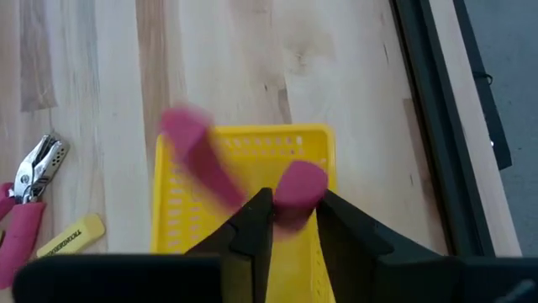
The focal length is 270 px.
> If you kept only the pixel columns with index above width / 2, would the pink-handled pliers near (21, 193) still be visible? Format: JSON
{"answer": "no"}
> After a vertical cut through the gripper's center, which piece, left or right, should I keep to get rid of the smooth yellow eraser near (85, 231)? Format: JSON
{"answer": "right"}
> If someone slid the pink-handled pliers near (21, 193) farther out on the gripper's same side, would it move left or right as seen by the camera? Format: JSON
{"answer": "left"}
